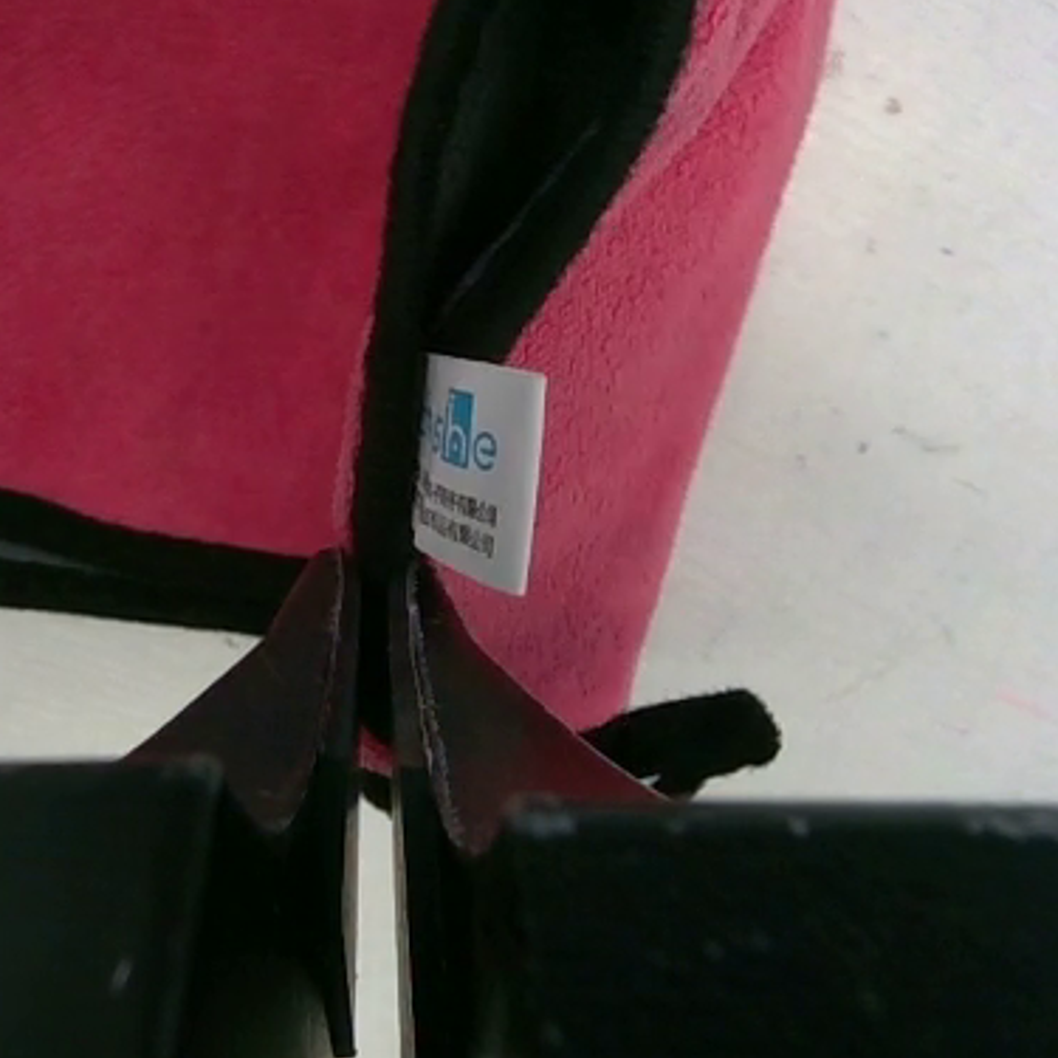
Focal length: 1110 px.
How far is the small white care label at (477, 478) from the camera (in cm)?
12.1
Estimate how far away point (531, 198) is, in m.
0.125
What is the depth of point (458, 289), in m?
0.127
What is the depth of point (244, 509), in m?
0.217
